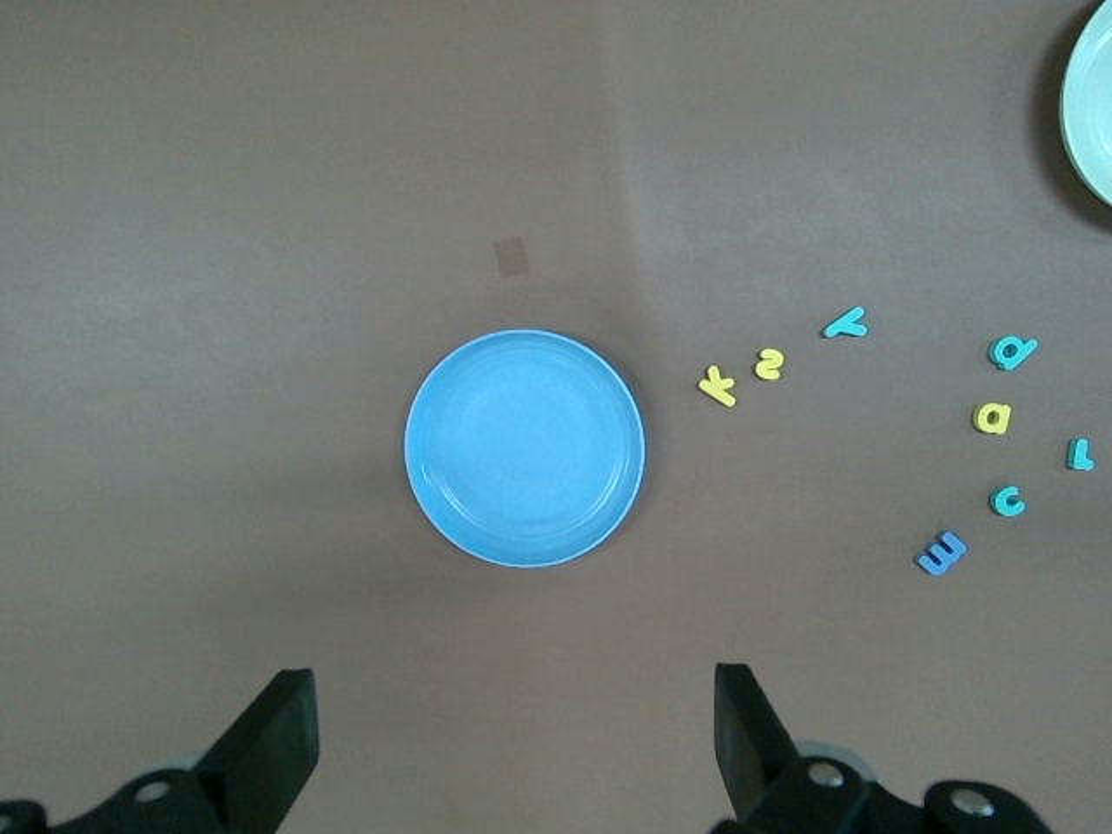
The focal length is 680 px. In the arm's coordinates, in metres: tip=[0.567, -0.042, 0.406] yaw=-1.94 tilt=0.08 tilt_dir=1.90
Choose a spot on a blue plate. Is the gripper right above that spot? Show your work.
Blue plate: pixel (523, 430)
Where the gripper would land: (578, 432)
Gap right in the picture ≈ -0.046 m
Gap up in the picture ≈ 0.002 m
Picture right, in the arm's axes = (cos(yaw), sin(yaw)) = (cos(-1.94), sin(-1.94)) = (-0.361, -0.933)
Picture up, in the arm's axes = (-sin(yaw), cos(yaw)) = (0.933, -0.361)
Move = gap right · picture right + gap up · picture up = -0.046 · (-0.361, -0.933) + 0.002 · (0.933, -0.361) = (0.018, 0.042) m
Goal = tip + move = (0.567, -0.042) + (0.018, 0.042) = (0.585, 0.000) m
Distance to move = √(0.018² + 0.042²) = 0.046 m
Lined up (within 0.02 m)? 0.046 ≥ 0.02, so no
